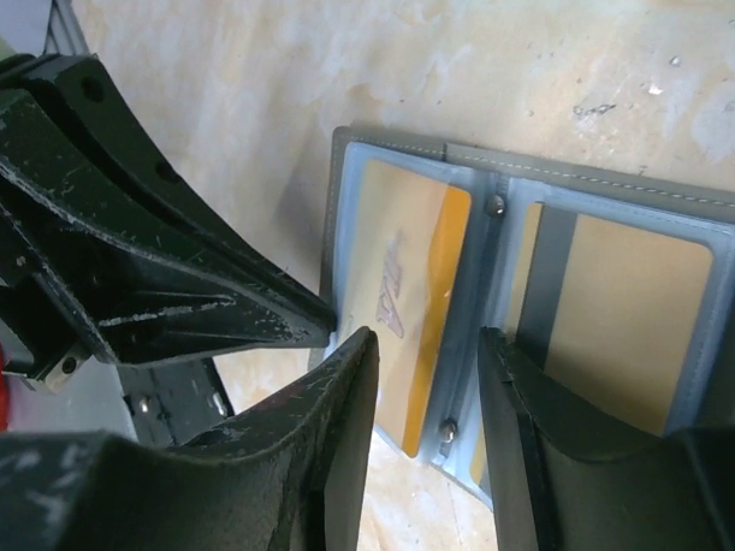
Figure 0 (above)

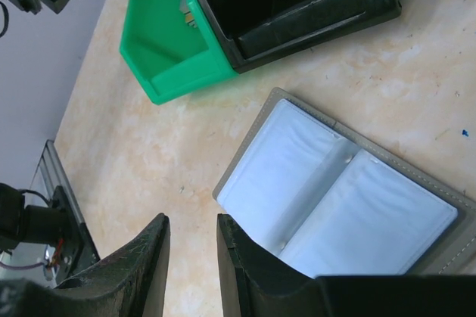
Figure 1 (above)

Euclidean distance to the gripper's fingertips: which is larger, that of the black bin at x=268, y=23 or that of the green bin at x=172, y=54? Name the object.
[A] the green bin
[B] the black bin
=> [A]
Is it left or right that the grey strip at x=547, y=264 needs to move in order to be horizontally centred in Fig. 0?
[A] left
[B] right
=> [A]
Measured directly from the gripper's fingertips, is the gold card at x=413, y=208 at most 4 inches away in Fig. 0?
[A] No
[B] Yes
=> [B]
